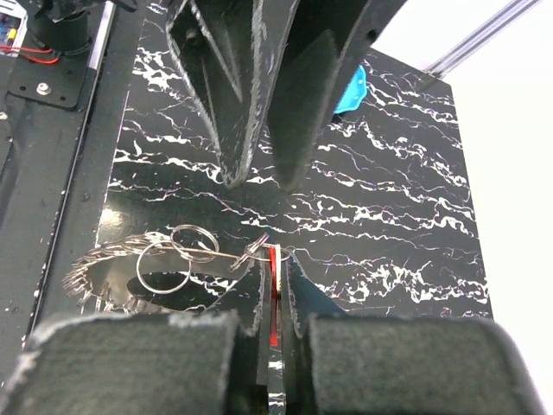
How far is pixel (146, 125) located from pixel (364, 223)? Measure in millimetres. Around 370 millimetres, point to point.
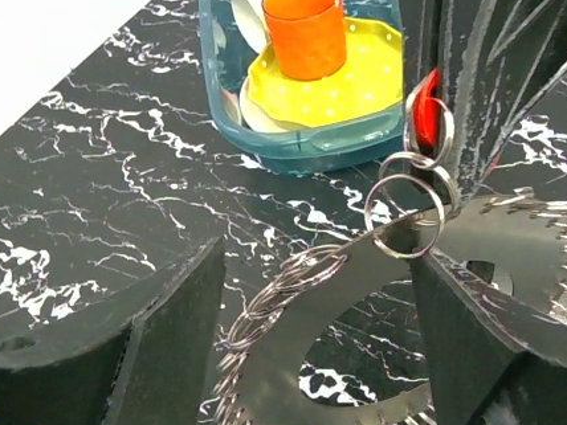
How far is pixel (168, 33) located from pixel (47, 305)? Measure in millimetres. Around 429 millimetres, point to point.
